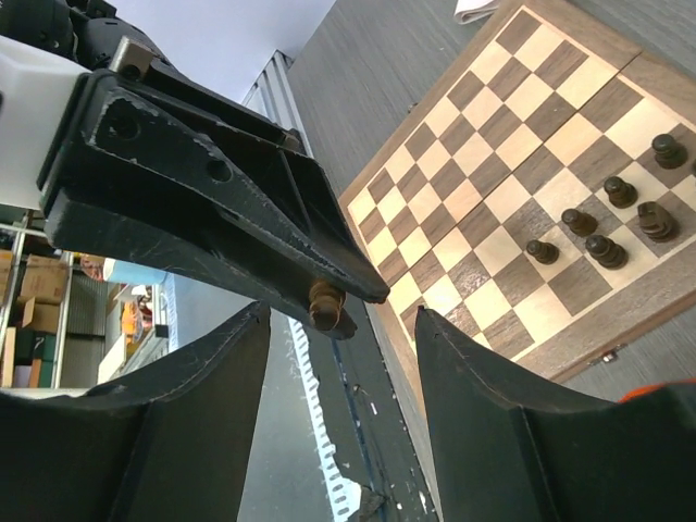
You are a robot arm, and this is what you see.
Prompt: Which side of the image has the board seen at (x=551, y=106) in it, left or right?
Response: right

Prompt: A crop window starts centred on the image; to move it farther from the dark pawn seen at (x=670, y=152), should it slide right or left?
Response: left

Prompt: Would a sideways shift to the camera's right take the gripper toward or away from the dark pawn seen at (x=670, y=152)?
Response: toward

